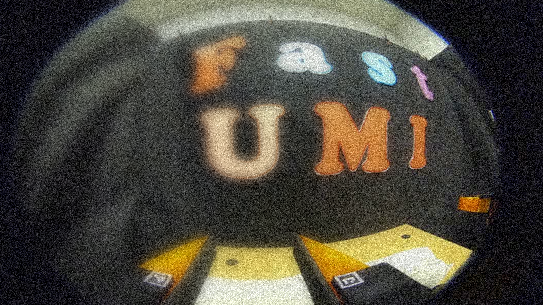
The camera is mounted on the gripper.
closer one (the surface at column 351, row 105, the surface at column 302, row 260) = surface at column 302, row 260
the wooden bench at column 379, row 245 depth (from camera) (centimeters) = 51.1
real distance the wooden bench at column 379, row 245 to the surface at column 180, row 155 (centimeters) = 101.6
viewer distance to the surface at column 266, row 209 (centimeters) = 62.9
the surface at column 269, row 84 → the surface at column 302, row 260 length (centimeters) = 68.9
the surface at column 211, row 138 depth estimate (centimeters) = 64.2
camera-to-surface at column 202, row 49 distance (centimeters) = 65.1
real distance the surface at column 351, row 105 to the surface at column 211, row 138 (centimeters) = 61.9
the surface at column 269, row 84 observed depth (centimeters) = 64.4
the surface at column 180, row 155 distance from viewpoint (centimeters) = 63.3
